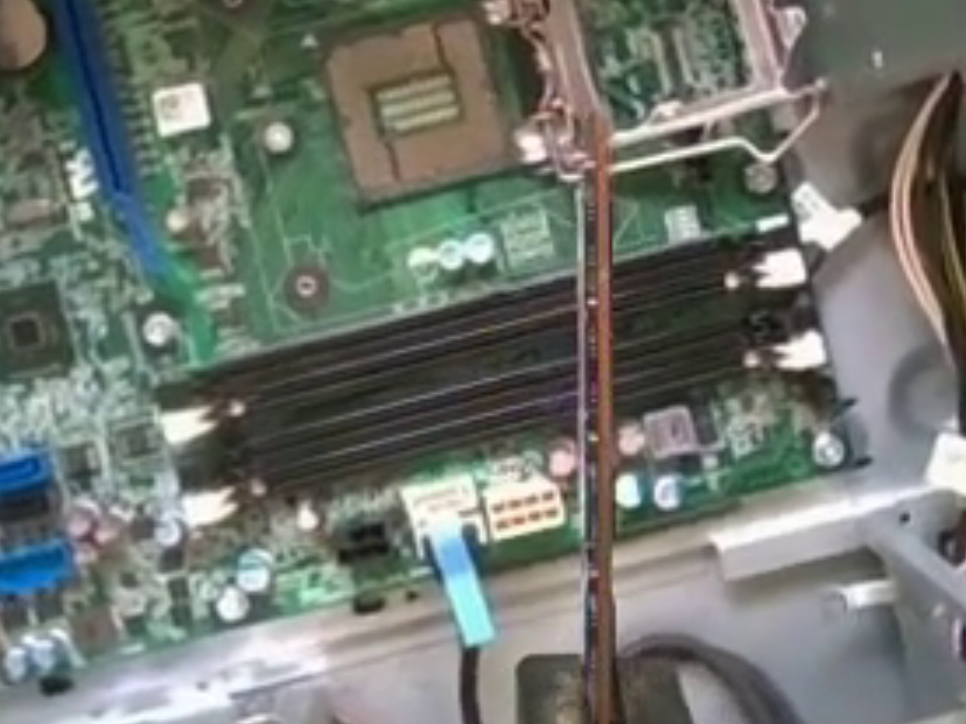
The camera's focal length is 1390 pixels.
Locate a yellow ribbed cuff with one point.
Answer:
yellow ribbed cuff not found
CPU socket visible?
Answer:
yes
